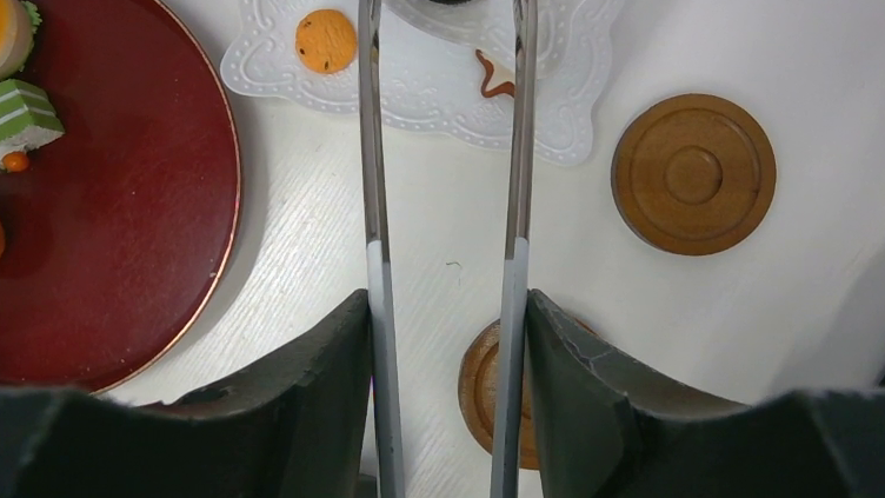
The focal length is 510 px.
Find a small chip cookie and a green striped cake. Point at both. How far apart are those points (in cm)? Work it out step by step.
Small chip cookie: pixel (325, 32), depth ≈ 34.0 cm
Green striped cake: pixel (6, 115), depth ≈ 31.7 cm
Difference in the image plane ≈ 20.4 cm
Depth difference = 34.0 - 31.7 = 2.3 cm
Total distance = √(difference in the image plane² + depth difference²) = √(20.4² + 2.3²) = 20.5 cm
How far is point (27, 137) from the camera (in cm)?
32.4
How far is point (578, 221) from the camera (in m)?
0.352
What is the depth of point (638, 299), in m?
0.354
